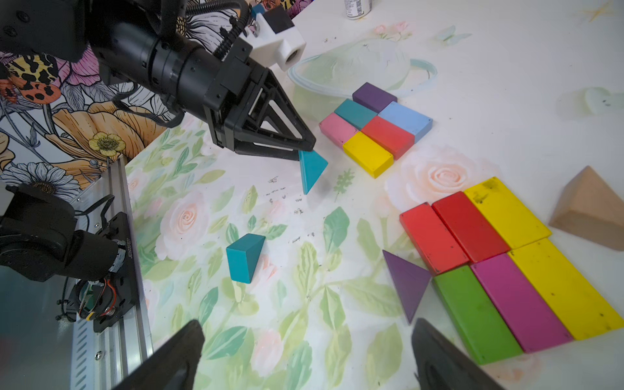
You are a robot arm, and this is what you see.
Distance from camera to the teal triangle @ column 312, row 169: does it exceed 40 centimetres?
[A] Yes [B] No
[B] No
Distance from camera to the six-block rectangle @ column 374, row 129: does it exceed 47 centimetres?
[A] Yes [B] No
[B] No
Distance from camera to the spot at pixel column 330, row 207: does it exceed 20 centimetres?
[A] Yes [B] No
[A] Yes
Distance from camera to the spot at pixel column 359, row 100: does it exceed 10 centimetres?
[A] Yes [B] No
[A] Yes
